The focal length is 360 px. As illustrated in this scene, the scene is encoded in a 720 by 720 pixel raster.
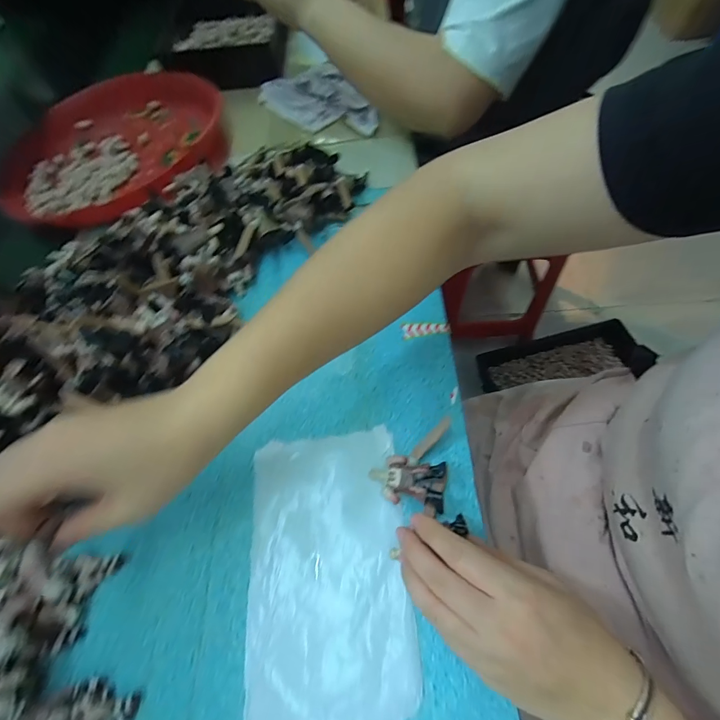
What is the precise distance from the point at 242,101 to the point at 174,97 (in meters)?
0.099

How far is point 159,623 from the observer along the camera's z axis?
260 mm

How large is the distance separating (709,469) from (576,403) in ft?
0.713

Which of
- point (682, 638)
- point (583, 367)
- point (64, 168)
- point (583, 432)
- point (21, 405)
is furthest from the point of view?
point (583, 367)

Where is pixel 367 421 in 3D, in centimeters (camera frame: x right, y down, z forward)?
(0.6, 5.5, 32.2)

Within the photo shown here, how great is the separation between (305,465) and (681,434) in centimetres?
25.7

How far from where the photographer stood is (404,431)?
1.038ft

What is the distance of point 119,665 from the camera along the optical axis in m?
0.248

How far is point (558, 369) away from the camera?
42.40 inches

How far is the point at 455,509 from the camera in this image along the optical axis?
28.5 centimetres

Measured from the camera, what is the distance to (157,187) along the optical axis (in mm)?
405

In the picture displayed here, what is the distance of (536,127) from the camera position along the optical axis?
0.220m

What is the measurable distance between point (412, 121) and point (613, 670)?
0.531 meters

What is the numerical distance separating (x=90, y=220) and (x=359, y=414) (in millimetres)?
395

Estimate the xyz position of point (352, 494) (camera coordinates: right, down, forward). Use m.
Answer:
(-0.007, 0.111, 0.295)

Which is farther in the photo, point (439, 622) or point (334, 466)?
point (334, 466)

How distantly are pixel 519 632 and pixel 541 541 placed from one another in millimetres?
177

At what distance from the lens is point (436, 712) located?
23.3 cm

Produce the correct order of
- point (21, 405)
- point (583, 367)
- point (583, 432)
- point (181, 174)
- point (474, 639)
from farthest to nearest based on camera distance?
point (583, 367) > point (181, 174) > point (583, 432) > point (21, 405) > point (474, 639)

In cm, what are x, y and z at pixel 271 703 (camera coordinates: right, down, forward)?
(-5.9, 22.6, 23.6)

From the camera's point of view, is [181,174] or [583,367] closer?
[181,174]

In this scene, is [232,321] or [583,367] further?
[583,367]

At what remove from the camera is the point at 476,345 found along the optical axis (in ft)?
3.405
